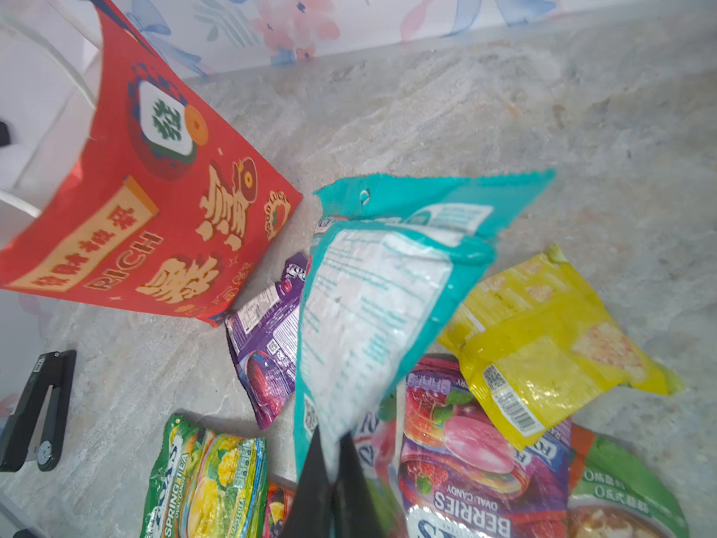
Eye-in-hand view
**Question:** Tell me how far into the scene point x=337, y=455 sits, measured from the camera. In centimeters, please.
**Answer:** About 7.5 centimeters from the camera.

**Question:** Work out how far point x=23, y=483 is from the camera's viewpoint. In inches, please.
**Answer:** Roughly 16.0 inches.

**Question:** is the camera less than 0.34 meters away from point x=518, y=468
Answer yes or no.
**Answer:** Yes.

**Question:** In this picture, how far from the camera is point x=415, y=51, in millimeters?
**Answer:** I'd estimate 436 millimeters.

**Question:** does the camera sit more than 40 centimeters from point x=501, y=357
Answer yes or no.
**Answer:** No.

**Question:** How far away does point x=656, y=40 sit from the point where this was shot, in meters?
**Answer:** Around 0.342 meters.

